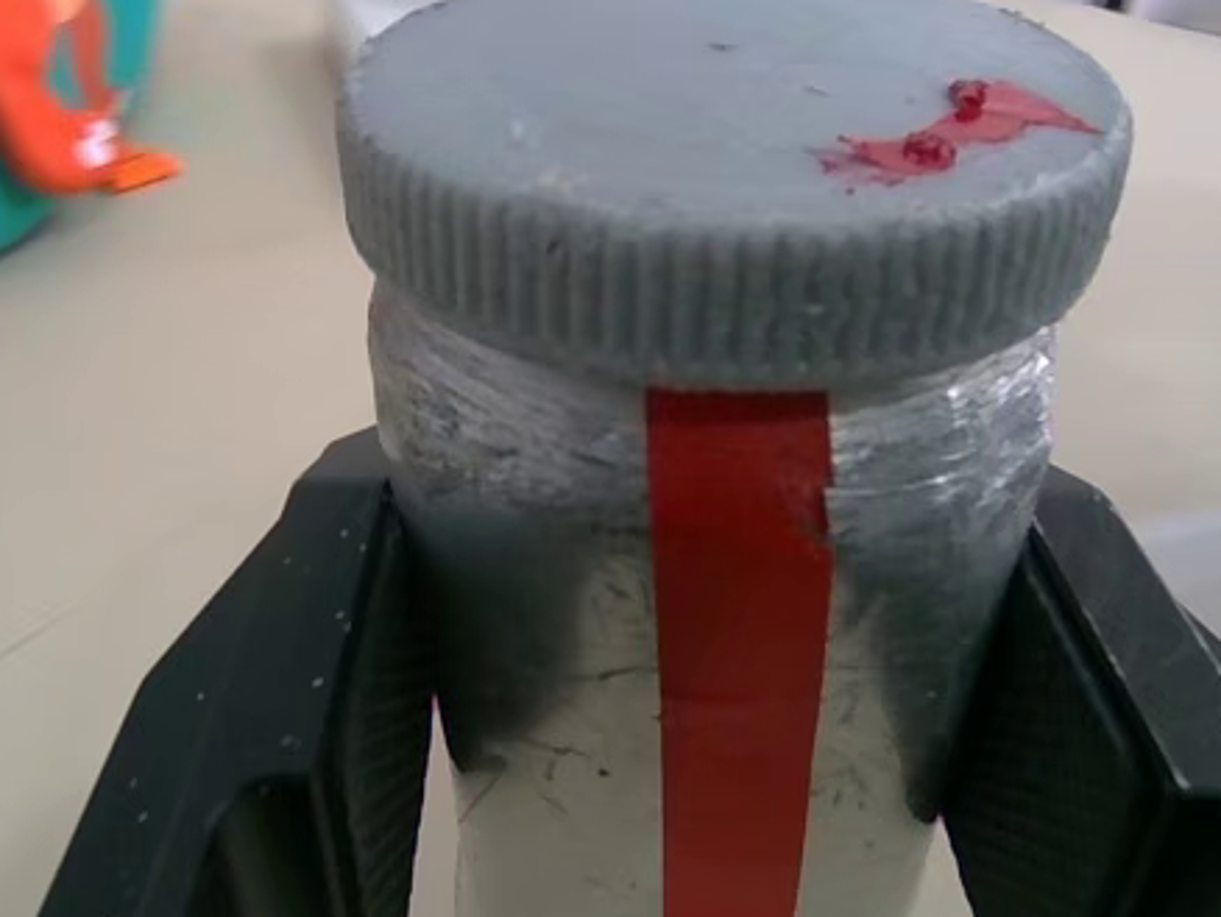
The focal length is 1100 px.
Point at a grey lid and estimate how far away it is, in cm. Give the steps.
Position in the image: (600, 168)
Edge pixels: (340, 156), (1117, 195)
Size in pixels = √((1117 - 340)² + (195 - 156)²) = 778 px
Actual size ≈ 4.4 cm
Depth = focal length · actual size / size in pixels = 1100 · 4.4 / 778 = 6.2 cm
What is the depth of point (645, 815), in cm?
7.1
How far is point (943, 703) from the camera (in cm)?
7.1
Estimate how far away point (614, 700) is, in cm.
6.7
